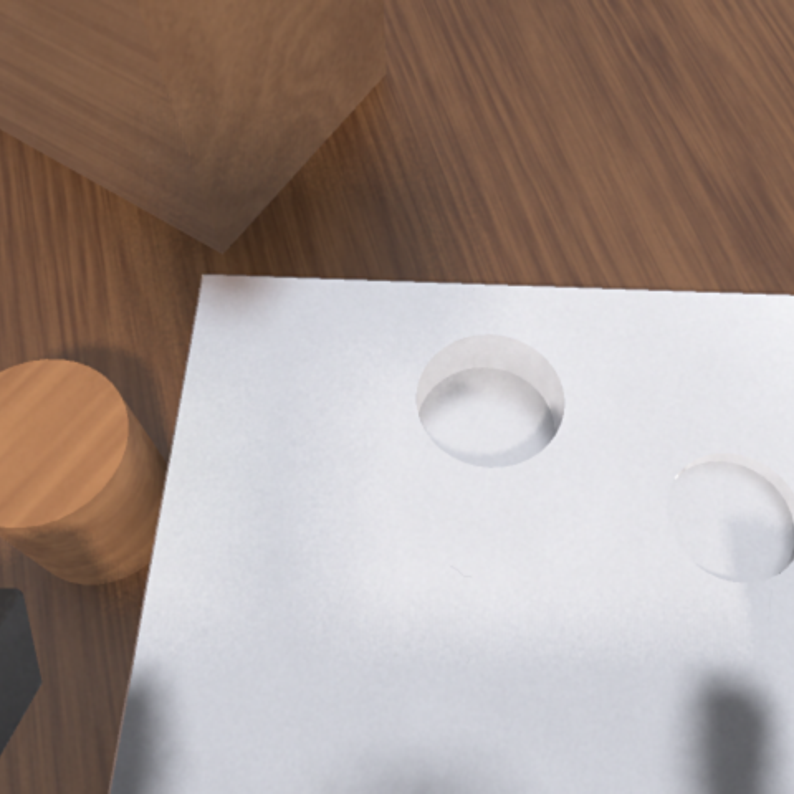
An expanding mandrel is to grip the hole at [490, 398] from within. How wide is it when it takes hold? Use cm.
~3 cm
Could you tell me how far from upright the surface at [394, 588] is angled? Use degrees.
~90 degrees
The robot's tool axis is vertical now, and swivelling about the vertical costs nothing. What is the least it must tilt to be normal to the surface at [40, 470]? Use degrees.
~0 degrees
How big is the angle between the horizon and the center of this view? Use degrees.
~63 degrees
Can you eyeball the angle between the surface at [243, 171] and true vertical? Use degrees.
~0 degrees
